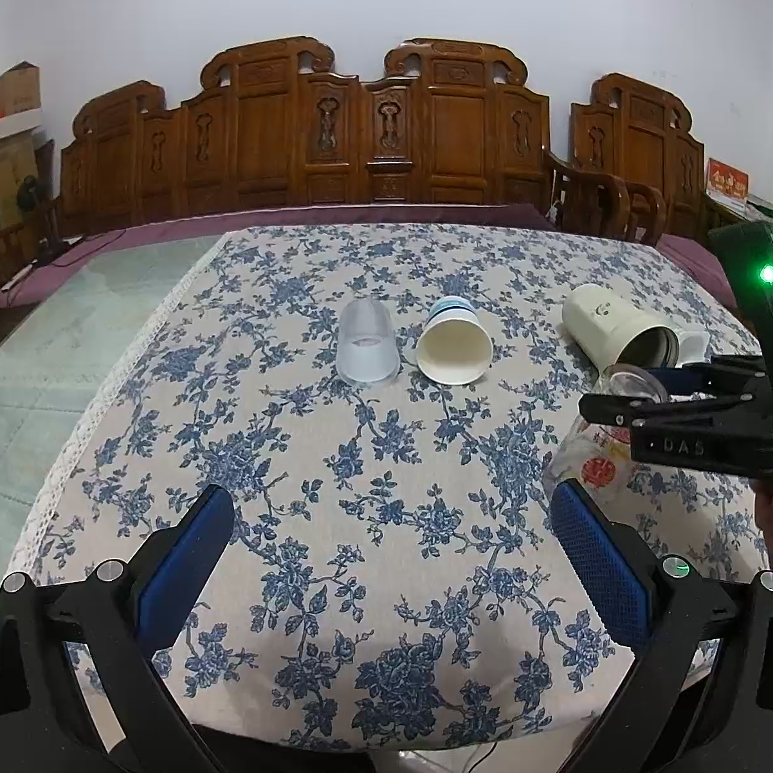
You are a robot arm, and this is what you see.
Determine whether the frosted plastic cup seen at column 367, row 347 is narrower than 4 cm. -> nope
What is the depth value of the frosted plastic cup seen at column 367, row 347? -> approx. 36.3 cm
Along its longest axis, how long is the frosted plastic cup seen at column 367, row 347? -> approx. 8.8 cm
